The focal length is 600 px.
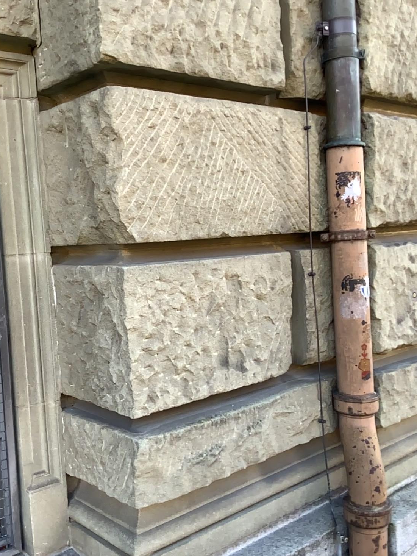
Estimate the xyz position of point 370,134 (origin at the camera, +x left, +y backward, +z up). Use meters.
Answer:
(-0.62, -2.28, 0.55)

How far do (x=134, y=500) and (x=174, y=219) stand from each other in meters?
0.85

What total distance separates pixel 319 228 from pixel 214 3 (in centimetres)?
88

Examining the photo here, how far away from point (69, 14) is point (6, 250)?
0.77 meters

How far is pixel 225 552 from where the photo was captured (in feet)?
6.60

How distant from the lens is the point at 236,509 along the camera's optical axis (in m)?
2.07

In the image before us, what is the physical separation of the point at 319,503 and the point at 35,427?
42.8 inches

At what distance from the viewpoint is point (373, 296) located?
89.8 inches

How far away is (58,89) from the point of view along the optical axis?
1902 mm

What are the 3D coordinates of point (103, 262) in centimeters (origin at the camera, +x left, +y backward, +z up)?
(32, -184, 5)

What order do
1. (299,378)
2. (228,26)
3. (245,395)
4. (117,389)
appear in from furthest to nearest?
(299,378), (245,395), (228,26), (117,389)

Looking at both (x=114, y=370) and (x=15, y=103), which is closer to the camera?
(x=114, y=370)

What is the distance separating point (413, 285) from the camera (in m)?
2.45

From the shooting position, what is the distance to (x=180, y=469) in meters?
1.83

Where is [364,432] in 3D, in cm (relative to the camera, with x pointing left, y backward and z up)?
(-57, -217, -56)

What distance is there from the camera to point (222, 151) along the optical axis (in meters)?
1.95

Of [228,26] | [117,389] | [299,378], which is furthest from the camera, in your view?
[299,378]

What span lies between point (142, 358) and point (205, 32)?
104cm

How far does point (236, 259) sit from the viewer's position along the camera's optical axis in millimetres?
1994

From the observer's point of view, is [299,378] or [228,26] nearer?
[228,26]

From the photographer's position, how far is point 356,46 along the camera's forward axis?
222cm

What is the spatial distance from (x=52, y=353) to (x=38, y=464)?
0.38 meters
